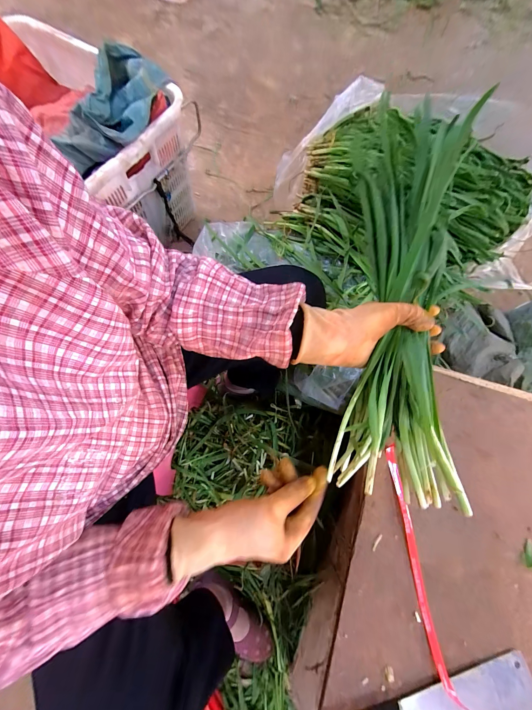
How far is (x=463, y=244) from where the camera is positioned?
1.972 feet

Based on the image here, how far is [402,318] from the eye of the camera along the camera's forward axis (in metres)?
0.304

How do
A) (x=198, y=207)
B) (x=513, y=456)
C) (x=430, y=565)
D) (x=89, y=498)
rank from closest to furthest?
(x=89, y=498)
(x=430, y=565)
(x=513, y=456)
(x=198, y=207)

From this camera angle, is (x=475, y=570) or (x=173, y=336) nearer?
(x=173, y=336)

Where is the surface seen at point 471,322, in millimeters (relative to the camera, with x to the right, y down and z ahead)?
(574, -85, 768)

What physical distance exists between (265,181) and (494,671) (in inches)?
53.19

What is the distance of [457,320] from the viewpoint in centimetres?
77.0

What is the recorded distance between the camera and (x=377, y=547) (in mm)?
359

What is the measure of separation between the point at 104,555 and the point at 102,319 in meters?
0.242

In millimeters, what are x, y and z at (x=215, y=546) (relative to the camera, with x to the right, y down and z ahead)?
(-53, 199, 258)

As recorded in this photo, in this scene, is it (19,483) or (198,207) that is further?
(198,207)

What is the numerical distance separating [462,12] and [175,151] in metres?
1.854

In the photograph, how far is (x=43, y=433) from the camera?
0.161 meters

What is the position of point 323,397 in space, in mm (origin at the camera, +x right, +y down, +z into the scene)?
(117, 90, 542)

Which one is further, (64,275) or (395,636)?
(395,636)

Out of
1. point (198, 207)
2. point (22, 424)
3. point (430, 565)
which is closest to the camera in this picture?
point (22, 424)

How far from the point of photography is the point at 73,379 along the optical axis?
0.215 m

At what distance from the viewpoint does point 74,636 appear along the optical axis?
8.82 inches

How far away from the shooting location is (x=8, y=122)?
0.147 meters

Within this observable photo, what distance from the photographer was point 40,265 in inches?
6.29

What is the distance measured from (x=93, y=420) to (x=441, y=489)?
13.71 inches

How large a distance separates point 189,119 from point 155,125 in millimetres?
676

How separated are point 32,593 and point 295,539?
0.252 m
